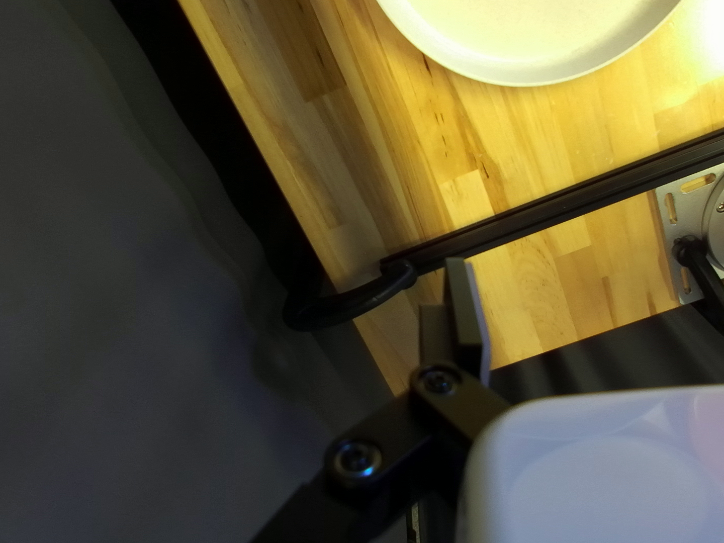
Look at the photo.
distance from camera to the pale plate seen at (533, 45)? Answer in centimetres. Answer: 38.3 cm
Check if the surface at (482, 113) is closer to camera than the curtain seen at (71, 302). Answer: Nope
Give me the depth of the surface at (76, 488). Answer in centimetres. Answer: 30.6 cm
